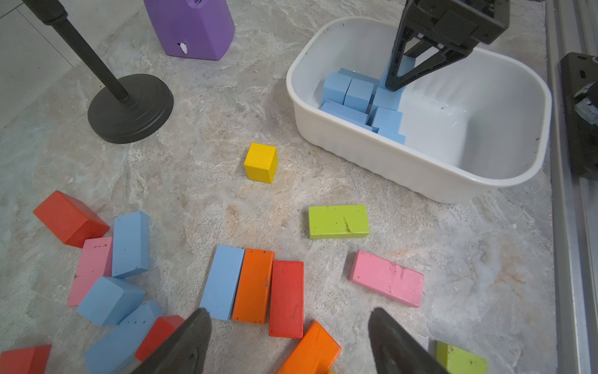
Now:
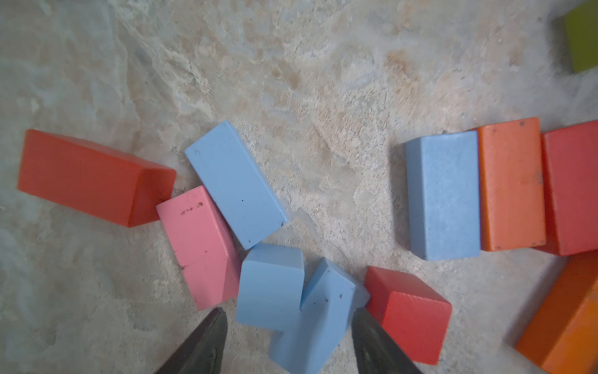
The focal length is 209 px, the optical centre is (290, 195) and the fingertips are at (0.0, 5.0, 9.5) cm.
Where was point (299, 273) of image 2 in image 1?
[121, 292]
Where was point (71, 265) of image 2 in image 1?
[24, 261]
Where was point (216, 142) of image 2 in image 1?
[128, 219]
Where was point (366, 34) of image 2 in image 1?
[223, 194]
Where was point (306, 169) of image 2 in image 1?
[170, 246]
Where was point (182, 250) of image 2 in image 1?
[81, 266]
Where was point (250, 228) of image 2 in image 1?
[120, 265]
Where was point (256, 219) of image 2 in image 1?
[126, 261]
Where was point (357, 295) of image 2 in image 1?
[152, 324]
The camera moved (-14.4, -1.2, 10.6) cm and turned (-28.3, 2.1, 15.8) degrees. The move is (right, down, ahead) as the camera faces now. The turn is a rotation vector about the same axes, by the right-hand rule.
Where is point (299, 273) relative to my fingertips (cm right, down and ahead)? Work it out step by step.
Match in image 1: (121, 292)
Lens distortion: small
Without the rotation = (121, 292) rotated by (28.3, -2.1, -15.8) degrees = (149, 222)
Disparity in x = 149 − 299 = -150 px
Pixels from centre = 149 − 290 = -141 px
Depth = (focal length × move right − pixels from centre × move ahead) / disparity = (209 × (-14.4) − (-141) × 10.6) / (-150) = (-3009.6 − (-1494.6)) / (-150) = -1515 / (-150) = 10.1 cm
Right of the camera ≈ 0.4 cm
Down from the camera ≈ 3.5 cm
From the fingertips = (right, down, depth) − fingertips = (0.4, 3.5, 10.1) − (0.0, 5.0, 9.5) = (0.4, -1.5, 0.6) cm
Is that point where the fingertips would close? maybe
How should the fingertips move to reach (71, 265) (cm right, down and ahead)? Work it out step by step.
Match in image 1: (24, 261)
Lens distortion: small
Without the rotation = (24, 261) rotated by (28.3, -2.1, -15.8) degrees = (47, 224)
Disparity in y = 224 − 265 = -41 px
Pixels from centre = 224 − 195 = 29 px
Depth = (focal length × move down − pixels from centre × move ahead) / disparity = (209 × (-1.2) − 29 × 10.6) / (-41) = (-250.8 − 307.4) / (-41) = -558.2 / (-41) = 13.6 cm
Right of the camera ≈ -14.3 cm
Down from the camera ≈ 4.2 cm
From the fingertips = (right, down, depth) − fingertips = (-14.3, 4.2, 13.6) − (0.0, 5.0, 9.5) = (-14.3, -0.8, 4.1) cm
Is that point where the fingertips would close? no
